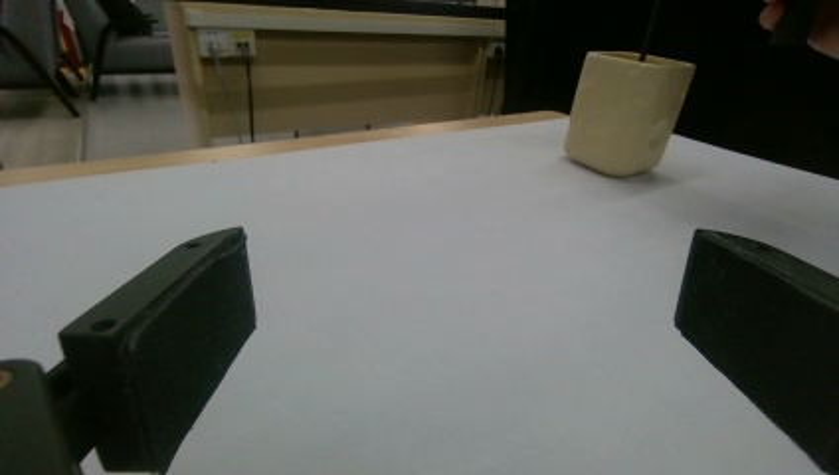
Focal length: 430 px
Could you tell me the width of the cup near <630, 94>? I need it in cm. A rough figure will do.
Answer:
10
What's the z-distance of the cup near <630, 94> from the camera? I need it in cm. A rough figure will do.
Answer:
40
